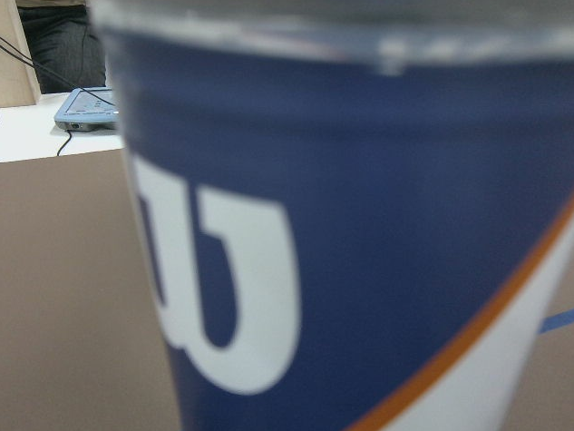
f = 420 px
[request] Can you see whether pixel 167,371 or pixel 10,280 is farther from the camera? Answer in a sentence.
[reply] Looking at pixel 167,371 and pixel 10,280, the one further back is pixel 10,280.
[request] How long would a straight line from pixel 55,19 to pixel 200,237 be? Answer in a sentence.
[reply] The vector from pixel 55,19 to pixel 200,237 has a length of 136.6 centimetres.
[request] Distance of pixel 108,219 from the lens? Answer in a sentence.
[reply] The scene depth at pixel 108,219 is 39.5 centimetres.
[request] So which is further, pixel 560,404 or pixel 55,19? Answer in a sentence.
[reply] Of pixel 560,404 and pixel 55,19, the more remote from the camera is pixel 55,19.
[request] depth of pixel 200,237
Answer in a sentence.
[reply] Pixel 200,237 appears at a camera distance of 19.5 centimetres.
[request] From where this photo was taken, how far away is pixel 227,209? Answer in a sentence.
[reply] Pixel 227,209 lies at roughly 18.5 centimetres from the camera.
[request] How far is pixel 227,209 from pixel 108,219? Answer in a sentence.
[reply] A straight line from pixel 227,209 to pixel 108,219 would be 25.3 centimetres long.
